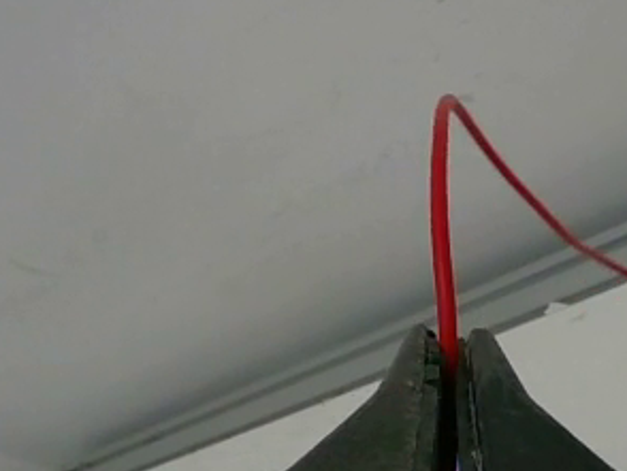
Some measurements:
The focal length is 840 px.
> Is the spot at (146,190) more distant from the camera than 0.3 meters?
yep
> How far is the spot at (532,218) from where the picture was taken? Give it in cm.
Estimated at 58.0 centimeters.
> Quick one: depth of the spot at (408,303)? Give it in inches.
Looks like 27.1 inches.
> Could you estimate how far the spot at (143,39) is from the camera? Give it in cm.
Depth: 49.2 centimeters.
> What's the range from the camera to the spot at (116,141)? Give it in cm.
Close to 56.6 centimeters.
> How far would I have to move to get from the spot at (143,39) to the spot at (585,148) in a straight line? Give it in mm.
approx 275 millimeters
